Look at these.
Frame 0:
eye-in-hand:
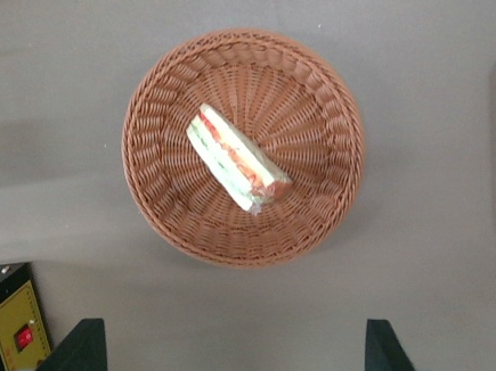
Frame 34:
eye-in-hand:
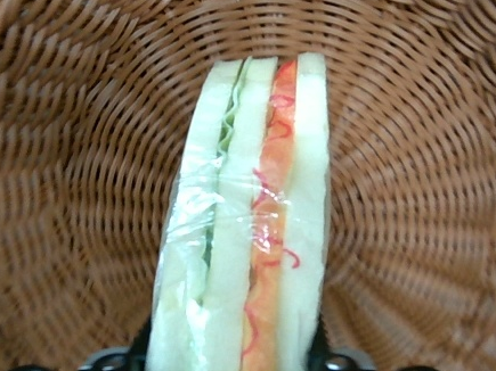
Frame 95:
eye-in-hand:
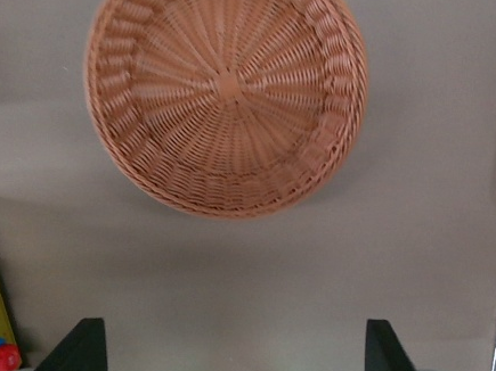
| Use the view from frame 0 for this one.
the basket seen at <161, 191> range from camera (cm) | 58.1 |
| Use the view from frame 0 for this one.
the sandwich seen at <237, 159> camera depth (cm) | 50.0 |
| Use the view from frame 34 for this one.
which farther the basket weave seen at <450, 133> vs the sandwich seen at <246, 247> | basket weave |
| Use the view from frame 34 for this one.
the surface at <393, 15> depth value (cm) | 19.6 |
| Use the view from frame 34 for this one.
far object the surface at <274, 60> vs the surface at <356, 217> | surface at <356, 217> |
